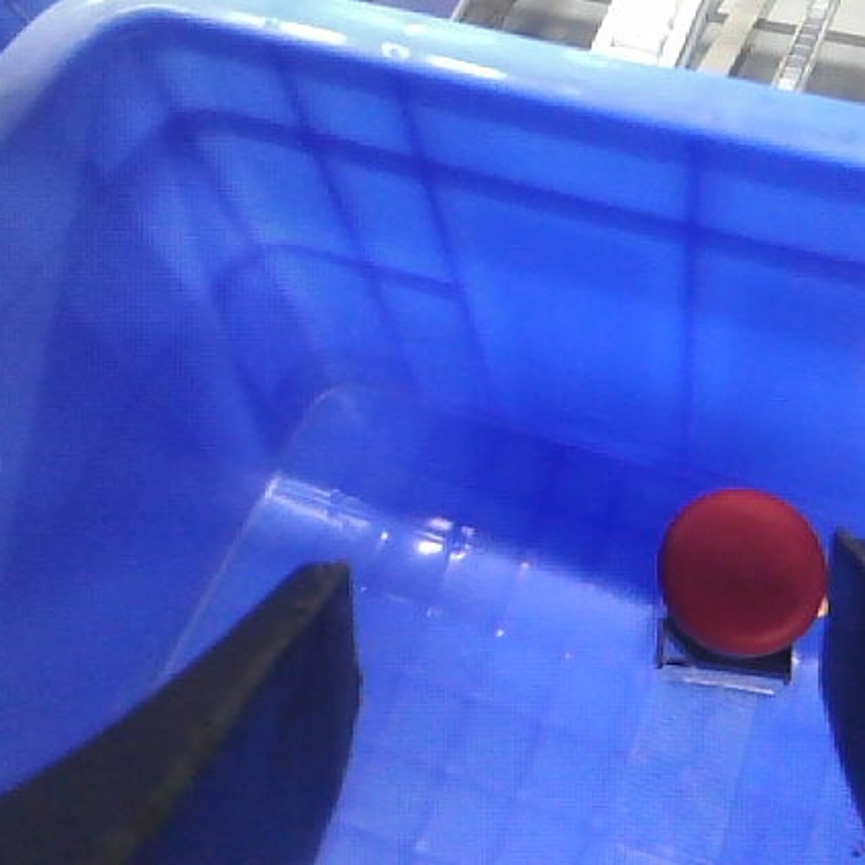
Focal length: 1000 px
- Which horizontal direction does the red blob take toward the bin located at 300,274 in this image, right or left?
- left
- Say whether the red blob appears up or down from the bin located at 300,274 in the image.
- down
